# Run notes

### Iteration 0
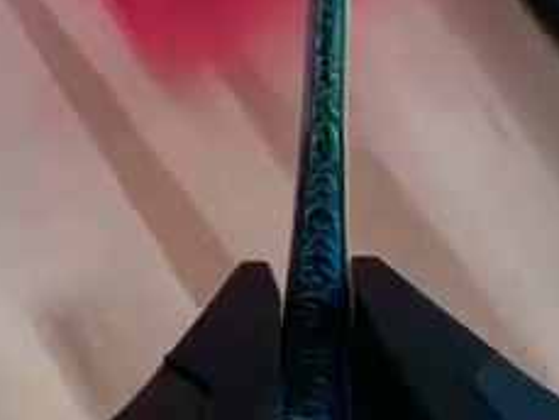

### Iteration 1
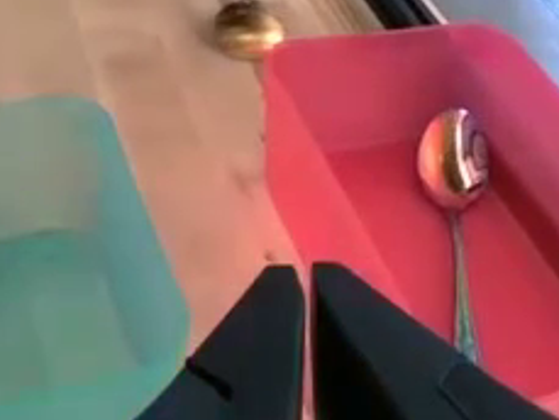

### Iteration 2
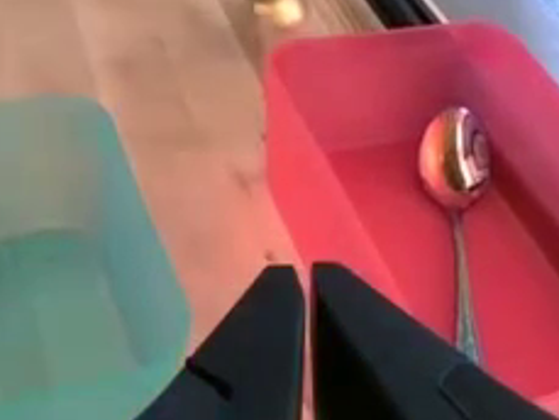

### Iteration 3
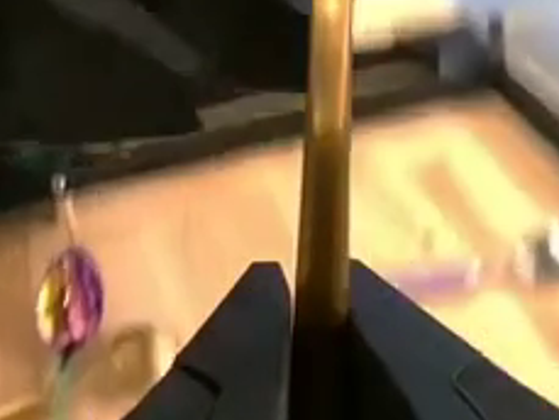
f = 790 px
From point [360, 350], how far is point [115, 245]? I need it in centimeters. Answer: It comes to 40.7cm.
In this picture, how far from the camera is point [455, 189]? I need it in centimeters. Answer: Close to 50.9cm.
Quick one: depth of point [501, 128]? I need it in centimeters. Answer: Approximately 55.4cm.
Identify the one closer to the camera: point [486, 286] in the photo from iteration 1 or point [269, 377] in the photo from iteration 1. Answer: It's point [269, 377] in the photo from iteration 1.
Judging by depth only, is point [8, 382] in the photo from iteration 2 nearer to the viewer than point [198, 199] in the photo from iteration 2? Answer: yes
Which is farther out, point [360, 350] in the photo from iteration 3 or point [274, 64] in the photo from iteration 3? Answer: I think point [274, 64] in the photo from iteration 3.
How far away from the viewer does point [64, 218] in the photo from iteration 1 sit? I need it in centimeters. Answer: 32.5cm from the camera.
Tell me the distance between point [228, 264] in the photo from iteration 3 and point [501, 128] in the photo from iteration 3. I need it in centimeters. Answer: Roughly 22.2cm.
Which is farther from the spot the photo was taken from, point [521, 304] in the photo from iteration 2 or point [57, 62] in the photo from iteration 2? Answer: Probably point [57, 62] in the photo from iteration 2.
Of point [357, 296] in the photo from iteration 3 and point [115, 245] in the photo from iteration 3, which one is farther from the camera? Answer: Point [115, 245] in the photo from iteration 3 is further away.
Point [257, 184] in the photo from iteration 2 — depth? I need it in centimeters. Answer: It's about 38.4cm away.
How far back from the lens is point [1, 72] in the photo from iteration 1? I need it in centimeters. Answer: The depth is 40.9cm.
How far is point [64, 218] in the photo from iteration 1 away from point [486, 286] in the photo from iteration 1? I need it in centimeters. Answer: About 18.6cm apart.
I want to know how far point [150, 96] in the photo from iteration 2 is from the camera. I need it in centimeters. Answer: I'd estimate 41.5cm.
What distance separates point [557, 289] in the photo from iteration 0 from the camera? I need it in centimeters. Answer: Its depth is about 25.1cm.
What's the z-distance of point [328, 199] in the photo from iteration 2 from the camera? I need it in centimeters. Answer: Roughly 30.3cm.
